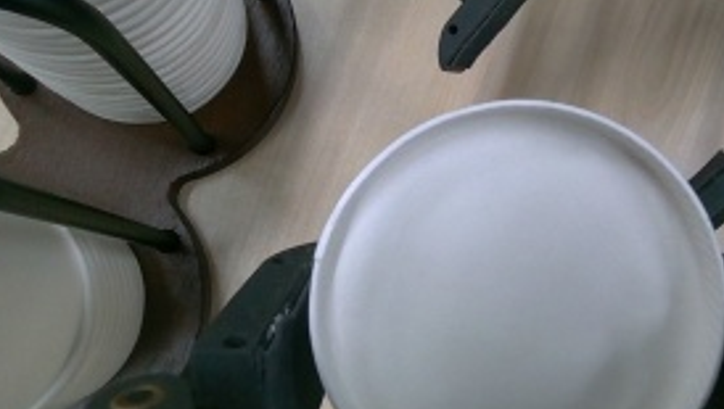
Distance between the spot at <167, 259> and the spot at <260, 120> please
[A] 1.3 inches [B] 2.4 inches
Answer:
B
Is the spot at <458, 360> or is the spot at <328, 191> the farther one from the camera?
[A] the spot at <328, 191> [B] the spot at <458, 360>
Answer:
A
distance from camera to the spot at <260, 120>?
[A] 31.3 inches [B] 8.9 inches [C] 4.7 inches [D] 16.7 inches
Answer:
B
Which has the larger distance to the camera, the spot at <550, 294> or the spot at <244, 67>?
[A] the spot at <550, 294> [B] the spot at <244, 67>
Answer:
B
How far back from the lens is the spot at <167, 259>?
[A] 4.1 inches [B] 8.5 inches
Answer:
B
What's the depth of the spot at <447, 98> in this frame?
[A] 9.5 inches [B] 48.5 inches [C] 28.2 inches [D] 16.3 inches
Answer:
A
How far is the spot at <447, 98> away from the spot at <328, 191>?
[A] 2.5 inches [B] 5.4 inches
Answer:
A
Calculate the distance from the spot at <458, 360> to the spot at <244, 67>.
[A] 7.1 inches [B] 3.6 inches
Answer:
A
